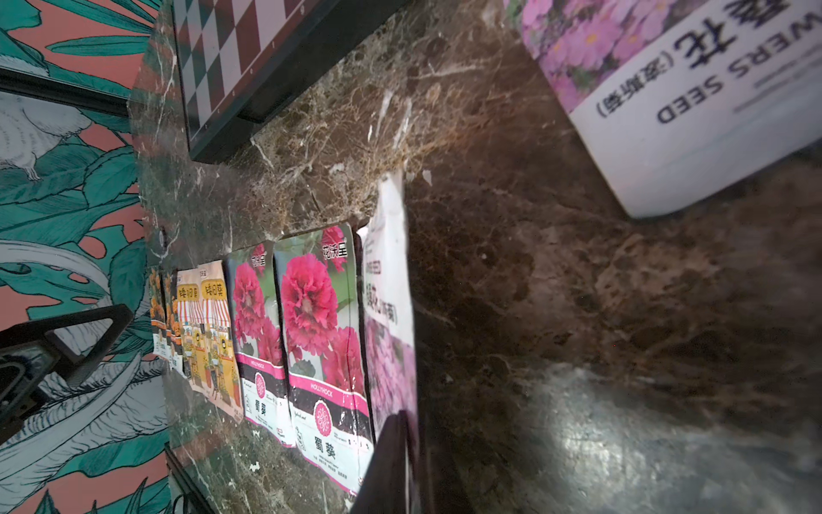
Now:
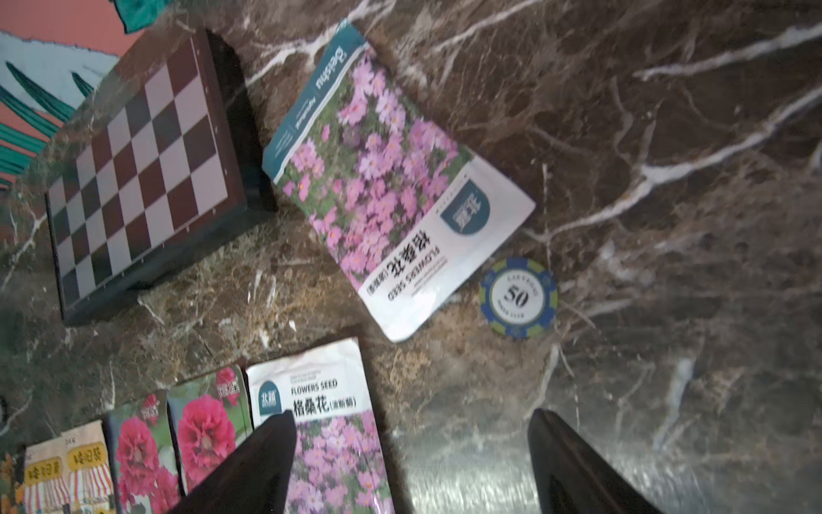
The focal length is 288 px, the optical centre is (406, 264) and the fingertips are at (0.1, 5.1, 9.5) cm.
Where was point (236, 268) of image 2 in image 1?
[357, 90]
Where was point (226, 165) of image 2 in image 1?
out of view
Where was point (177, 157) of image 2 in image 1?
out of view
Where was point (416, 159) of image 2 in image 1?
out of view
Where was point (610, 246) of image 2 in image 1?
out of view
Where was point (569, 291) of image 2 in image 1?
out of view
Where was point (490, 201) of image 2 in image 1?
out of view
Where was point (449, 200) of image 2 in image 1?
out of view
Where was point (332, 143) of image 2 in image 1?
out of view
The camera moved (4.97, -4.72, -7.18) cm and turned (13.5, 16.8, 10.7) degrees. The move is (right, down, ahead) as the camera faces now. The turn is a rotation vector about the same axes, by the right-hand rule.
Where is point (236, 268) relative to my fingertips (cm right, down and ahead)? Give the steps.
In image 1: (357, 90)
Lens distortion: small, but non-square pixels can throw off triangulation
Depth by eye ≈ 24.2 cm
Right of the camera = (x - centre x) * depth / focal length = (236 - 406) * 24.2 / 288 = -14.3 cm
Down from the camera = (y - centre y) * depth / focal length = (268 - 264) * 24.2 / 288 = 0.3 cm
Offset = (right, down, depth) - fingertips = (-14.3, 0.3, 24.2) - (0.1, 5.1, 9.5) = (-14.4, -4.8, 14.7) cm
Would closing now pinch that exact spot? no
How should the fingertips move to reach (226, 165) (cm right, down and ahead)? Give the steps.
In image 1: out of view, so can't triangulate
Depth by eye ≈ 20.6 cm
Right of the camera ≈ -12.9 cm
Down from the camera ≈ -6.6 cm
Offset = (right, down, depth) - fingertips = (-12.9, -6.6, 20.6) - (0.1, 5.1, 9.5) = (-13.0, -11.7, 11.1) cm
Would closing now pinch that exact spot? no
